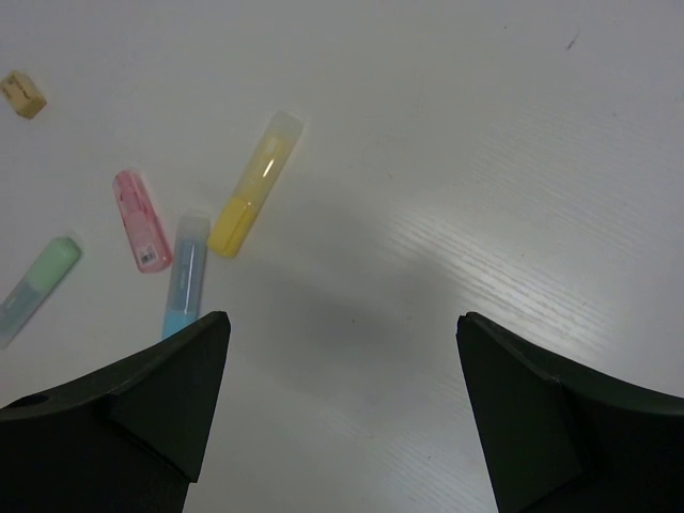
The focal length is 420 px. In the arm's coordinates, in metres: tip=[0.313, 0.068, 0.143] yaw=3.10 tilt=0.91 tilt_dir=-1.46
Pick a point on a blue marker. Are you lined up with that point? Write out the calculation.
Blue marker: pixel (193, 224)
Going straight down, the gripper lands at: (384, 299)
Error right in the picture ≈ -0.147 m
Error up in the picture ≈ 0.057 m
Picture right, in the arm's axes = (cos(yaw), sin(yaw)) = (cos(3.10), sin(3.10)) = (-0.999, 0.042)
Picture up, in the arm's axes = (-sin(yaw), cos(yaw)) = (-0.042, -0.999)
Move = error right × picture right + error up × picture up = -0.147 × (-0.999, 0.042) + 0.057 × (-0.042, -0.999) = (0.144, -0.063) m
Target = tip + move = (0.313, 0.068) + (0.144, -0.063) = (0.457, 0.005) m
Length of the move = √(0.144² + (-0.063)²) = 0.157 m
Lined up (within 0.02 m)? 0.157 ≥ 0.02, so no
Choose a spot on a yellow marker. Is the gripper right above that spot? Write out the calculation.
Yellow marker: pixel (276, 144)
Going straight down, the gripper lands at: (384, 299)
Error right in the picture ≈ -0.079 m
Error up in the picture ≈ 0.115 m
Picture right, in the arm's axes = (cos(yaw), sin(yaw)) = (cos(3.10), sin(3.10)) = (-0.999, 0.042)
Picture up, in the arm's axes = (-sin(yaw), cos(yaw)) = (-0.042, -0.999)
Move = error right × picture right + error up × picture up = -0.079 × (-0.999, 0.042) + 0.115 × (-0.042, -0.999) = (0.074, -0.118) m
Target = tip + move = (0.313, 0.068) + (0.074, -0.118) = (0.387, -0.050) m
Length of the move = √(0.074² + (-0.118)²) = 0.139 m
Lined up (within 0.02 m)? 0.139 ≥ 0.02, so no
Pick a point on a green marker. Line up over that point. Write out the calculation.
Green marker: pixel (60, 253)
Going straight down, the gripper lands at: (384, 299)
Error right in the picture ≈ -0.261 m
Error up in the picture ≈ 0.036 m
Picture right, in the arm's axes = (cos(yaw), sin(yaw)) = (cos(3.10), sin(3.10)) = (-0.999, 0.042)
Picture up, in the arm's axes = (-sin(yaw), cos(yaw)) = (-0.042, -0.999)
Move = error right × picture right + error up × picture up = -0.261 × (-0.999, 0.042) + 0.036 × (-0.042, -0.999) = (0.259, -0.047) m
Target = tip + move = (0.313, 0.068) + (0.259, -0.047) = (0.572, 0.021) m
Length of the move = √(0.259² + (-0.047)²) = 0.263 m
Lined up already (within 0.02 m)? 0.263 ≥ 0.02, so no
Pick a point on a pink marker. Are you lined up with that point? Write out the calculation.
Pink marker: pixel (145, 237)
Going straight down, the gripper lands at: (384, 299)
Error right in the picture ≈ -0.185 m
Error up in the picture ≈ 0.047 m
Picture right, in the arm's axes = (cos(yaw), sin(yaw)) = (cos(3.10), sin(3.10)) = (-0.999, 0.042)
Picture up, in the arm's axes = (-sin(yaw), cos(yaw)) = (-0.042, -0.999)
Move = error right × picture right + error up × picture up = -0.185 × (-0.999, 0.042) + 0.047 × (-0.042, -0.999) = (0.183, -0.055) m
Target = tip + move = (0.313, 0.068) + (0.183, -0.055) = (0.496, 0.013) m
Length of the move = √(0.183² + (-0.055)²) = 0.191 m
Lined up (within 0.02 m)? 0.191 ≥ 0.02, so no
